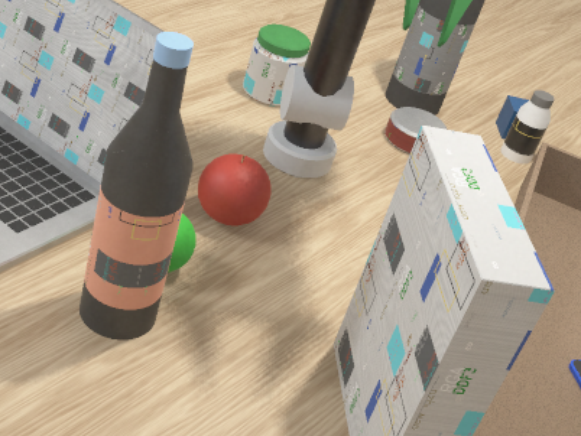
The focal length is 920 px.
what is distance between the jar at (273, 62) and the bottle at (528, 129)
About 14.9 inches
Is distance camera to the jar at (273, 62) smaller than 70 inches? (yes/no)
Yes
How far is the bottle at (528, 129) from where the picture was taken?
About 52.6 inches
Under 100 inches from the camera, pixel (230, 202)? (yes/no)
Yes
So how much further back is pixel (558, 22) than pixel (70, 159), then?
About 33.6 inches
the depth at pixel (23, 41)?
About 41.8 inches
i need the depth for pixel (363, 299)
About 34.6 inches
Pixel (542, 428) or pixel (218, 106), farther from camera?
Pixel (218, 106)
